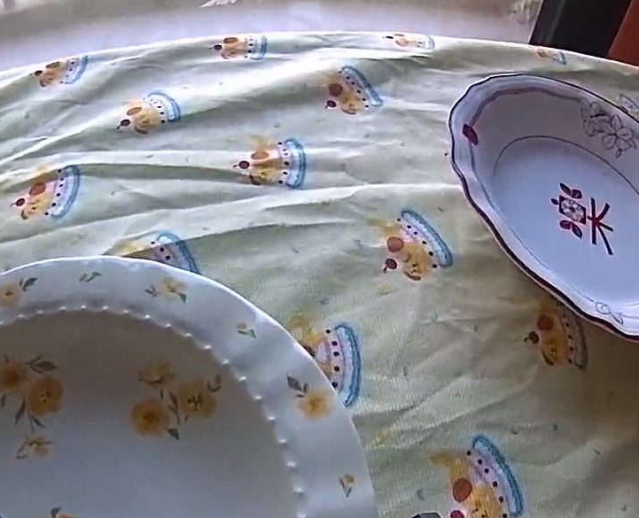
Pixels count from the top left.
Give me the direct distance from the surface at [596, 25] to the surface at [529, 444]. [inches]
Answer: 20.9
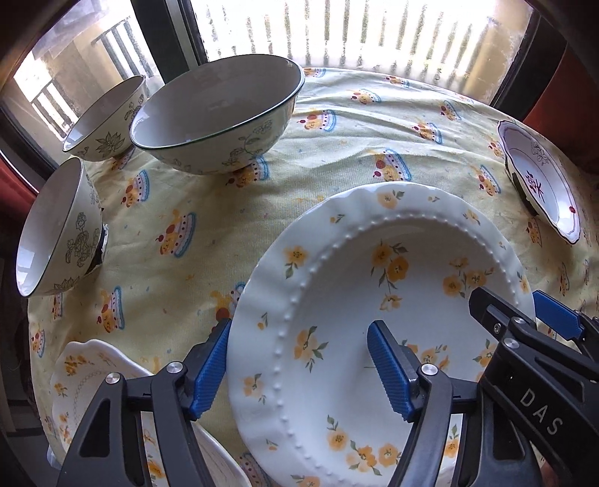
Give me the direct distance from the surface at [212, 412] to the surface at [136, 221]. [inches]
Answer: 6.6
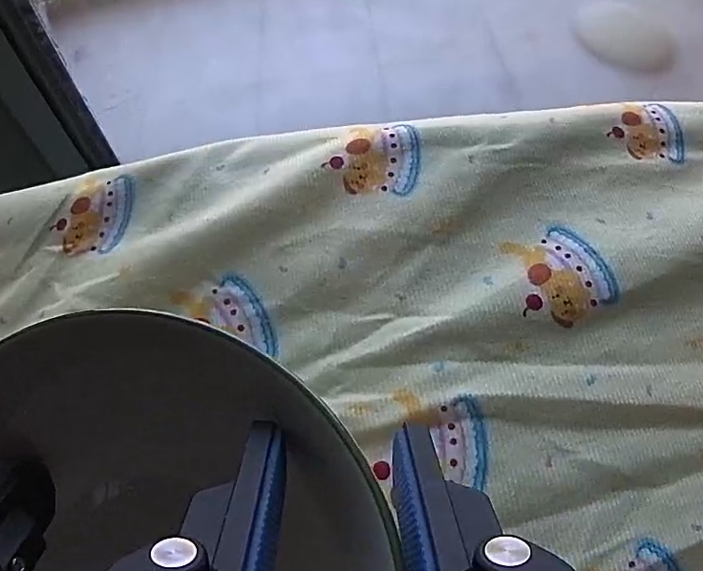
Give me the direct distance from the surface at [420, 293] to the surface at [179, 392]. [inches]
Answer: 3.7
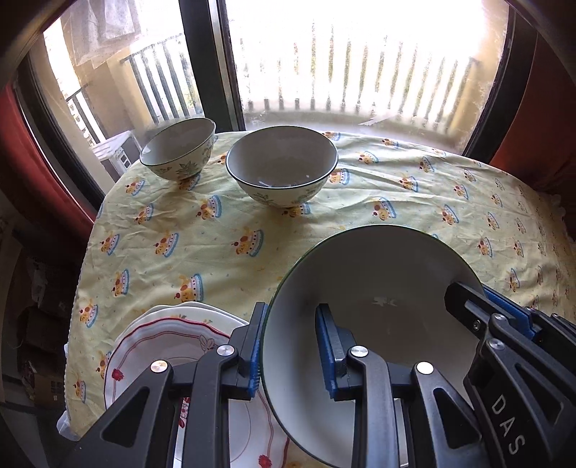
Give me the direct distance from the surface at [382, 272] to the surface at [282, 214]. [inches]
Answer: 7.0
